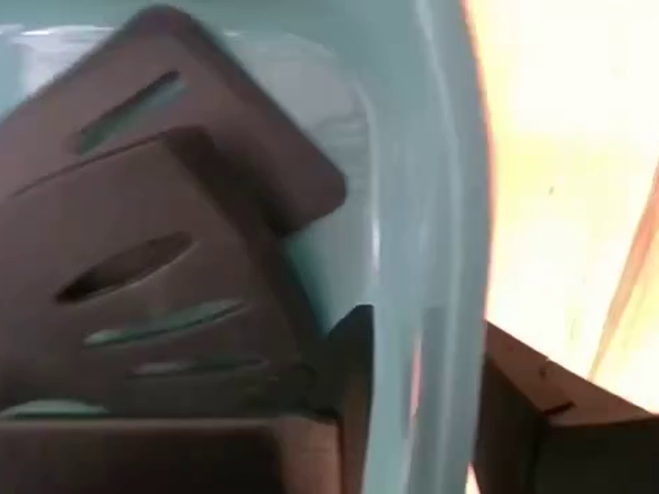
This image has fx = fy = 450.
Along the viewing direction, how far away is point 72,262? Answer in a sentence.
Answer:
Along the camera's viewing axis, point 72,262 is 15.0 cm out.
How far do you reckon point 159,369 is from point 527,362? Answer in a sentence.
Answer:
The segment joining point 159,369 and point 527,362 has a length of 12.9 cm.
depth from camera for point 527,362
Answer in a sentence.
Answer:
From where the picture was taken, point 527,362 is about 7.0 cm away.
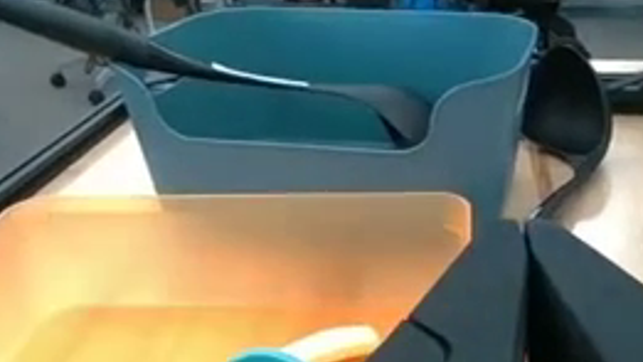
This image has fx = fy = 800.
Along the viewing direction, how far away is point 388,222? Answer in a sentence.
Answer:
Along the camera's viewing axis, point 388,222 is 47.0 cm out.
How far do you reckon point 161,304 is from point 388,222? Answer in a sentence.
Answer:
The segment joining point 161,304 and point 388,222 has a length of 14.5 cm.
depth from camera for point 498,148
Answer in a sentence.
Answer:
From where the picture was taken, point 498,148 is about 51.8 cm away.
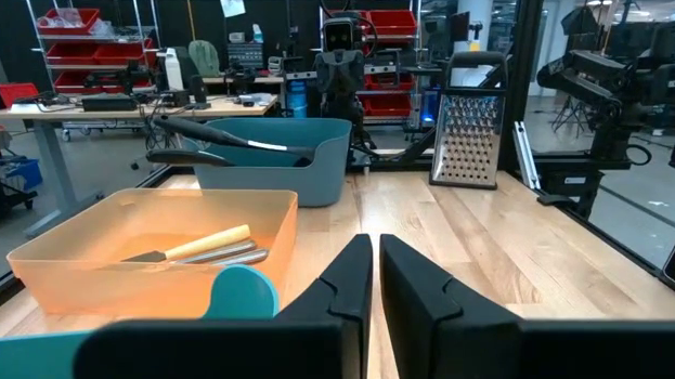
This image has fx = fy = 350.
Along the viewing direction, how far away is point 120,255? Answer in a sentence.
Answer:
Along the camera's viewing axis, point 120,255 is 45.1 cm out.
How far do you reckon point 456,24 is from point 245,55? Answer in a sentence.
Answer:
The segment joining point 456,24 and point 245,55 has a length of 283.6 cm.
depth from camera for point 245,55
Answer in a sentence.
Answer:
From where the picture was taken, point 245,55 is about 474.6 cm away.
